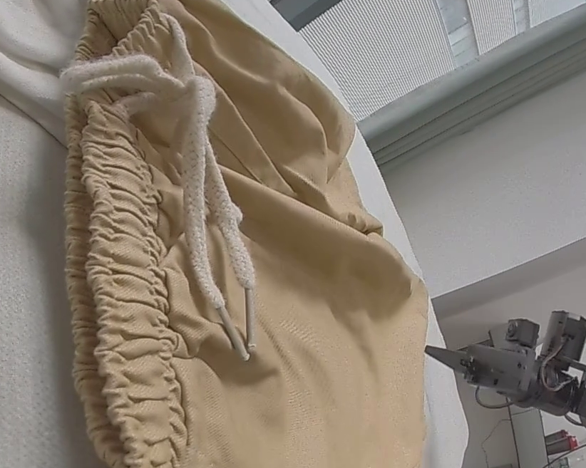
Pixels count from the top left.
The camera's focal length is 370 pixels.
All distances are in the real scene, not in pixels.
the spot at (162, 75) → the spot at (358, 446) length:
24 centimeters
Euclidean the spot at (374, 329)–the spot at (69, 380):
29 centimeters
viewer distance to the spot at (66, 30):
12 centimeters
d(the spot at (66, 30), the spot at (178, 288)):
12 centimeters
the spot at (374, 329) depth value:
33 centimeters
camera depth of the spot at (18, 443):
6 centimeters
